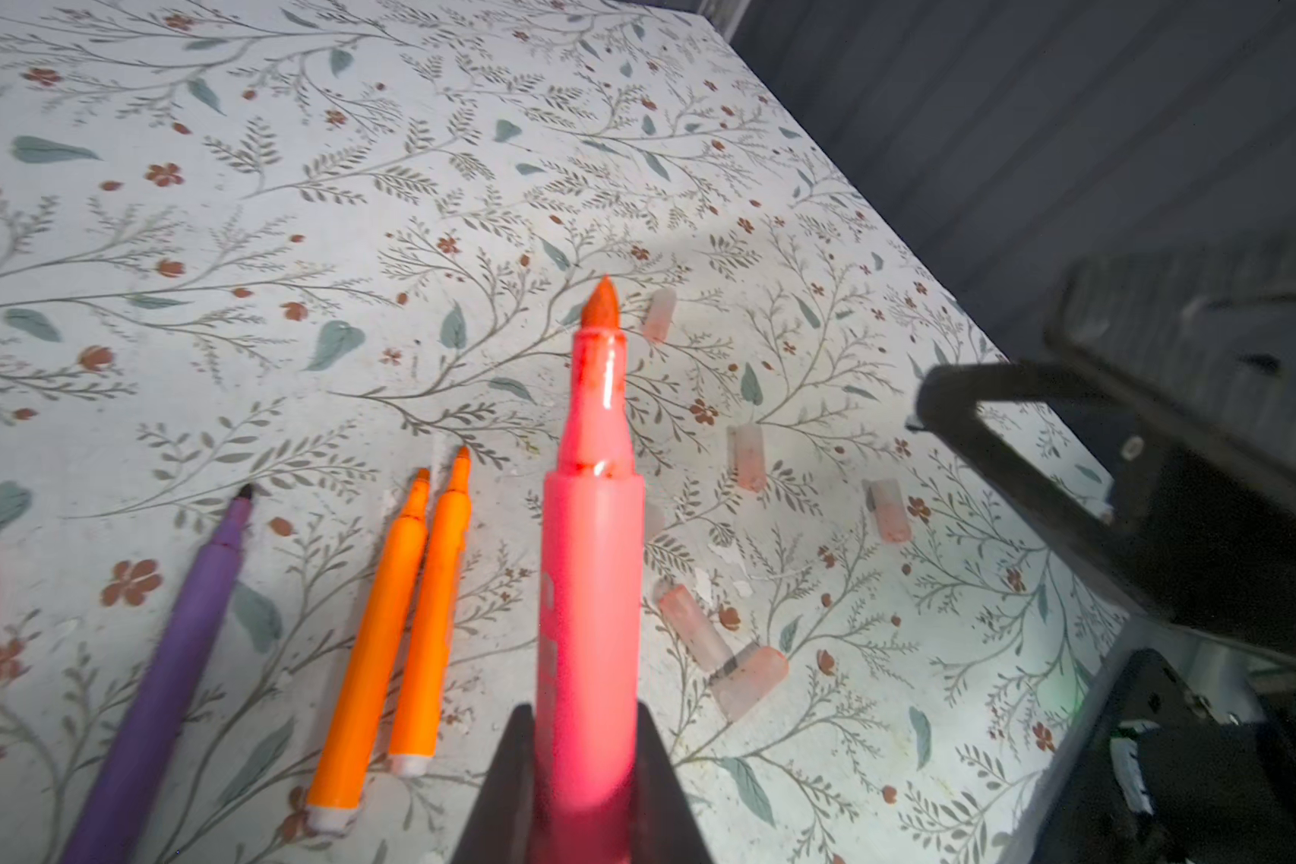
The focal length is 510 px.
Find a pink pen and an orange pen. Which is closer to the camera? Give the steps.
Pink pen: pixel (593, 486), depth: about 6.7 cm
Orange pen: pixel (421, 698), depth: about 18.2 cm
Depths: 6.7 < 18.2
Answer: pink pen
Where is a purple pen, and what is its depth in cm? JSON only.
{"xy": [97, 853], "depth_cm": 13.9}
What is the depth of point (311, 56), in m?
0.345
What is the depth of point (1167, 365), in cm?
7.8
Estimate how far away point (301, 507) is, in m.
0.211
